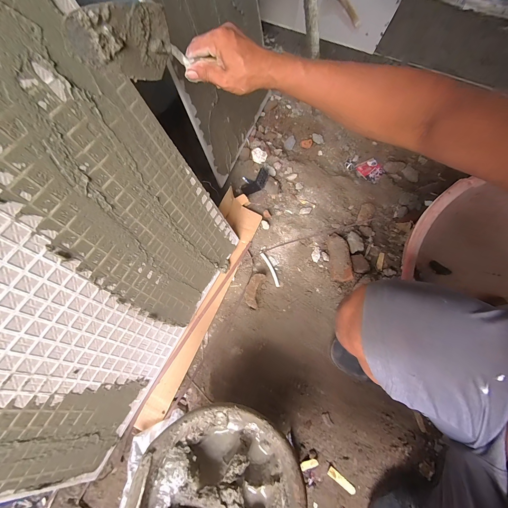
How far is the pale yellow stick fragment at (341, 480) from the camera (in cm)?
48.7
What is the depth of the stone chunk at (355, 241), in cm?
68.7
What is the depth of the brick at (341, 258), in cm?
66.3
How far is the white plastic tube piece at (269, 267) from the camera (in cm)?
66.1
